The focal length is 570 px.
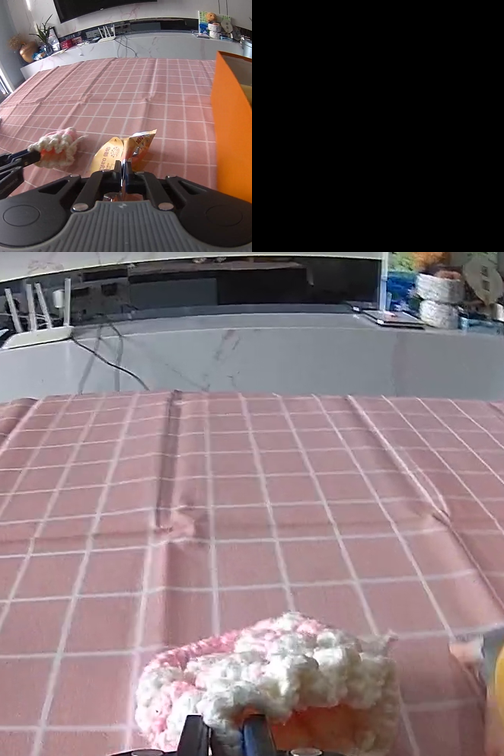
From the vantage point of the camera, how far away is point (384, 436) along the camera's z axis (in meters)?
0.491

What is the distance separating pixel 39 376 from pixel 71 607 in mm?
1335

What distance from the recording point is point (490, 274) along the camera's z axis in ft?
5.249

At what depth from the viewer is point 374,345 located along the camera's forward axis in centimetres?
151.5

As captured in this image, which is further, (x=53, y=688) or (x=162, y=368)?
(x=162, y=368)

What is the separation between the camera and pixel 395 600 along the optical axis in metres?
0.287

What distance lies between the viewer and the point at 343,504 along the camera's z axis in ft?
1.243

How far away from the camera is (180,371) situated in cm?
150.3

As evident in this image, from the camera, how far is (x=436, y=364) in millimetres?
1550

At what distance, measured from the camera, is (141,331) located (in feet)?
4.812

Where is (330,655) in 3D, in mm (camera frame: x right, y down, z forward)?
(22, 41, 151)

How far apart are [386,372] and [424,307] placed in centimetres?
27.3

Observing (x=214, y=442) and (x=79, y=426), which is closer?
(x=214, y=442)

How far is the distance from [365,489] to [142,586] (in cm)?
18.0

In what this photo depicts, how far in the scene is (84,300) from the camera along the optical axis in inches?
62.03

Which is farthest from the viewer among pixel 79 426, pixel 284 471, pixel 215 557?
pixel 79 426

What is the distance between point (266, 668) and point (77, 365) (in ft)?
4.798

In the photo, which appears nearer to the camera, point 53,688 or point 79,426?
point 53,688

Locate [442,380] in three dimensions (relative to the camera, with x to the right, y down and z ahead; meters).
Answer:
(0.552, -0.374, 1.573)

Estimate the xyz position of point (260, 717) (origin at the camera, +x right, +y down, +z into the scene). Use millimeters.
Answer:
(2, 52, 133)

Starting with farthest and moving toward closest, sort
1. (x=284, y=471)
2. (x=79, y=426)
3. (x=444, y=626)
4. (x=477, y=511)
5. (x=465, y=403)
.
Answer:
(x=465, y=403) > (x=79, y=426) > (x=284, y=471) > (x=477, y=511) > (x=444, y=626)

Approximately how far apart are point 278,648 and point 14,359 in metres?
1.498

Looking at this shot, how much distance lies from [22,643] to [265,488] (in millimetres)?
205
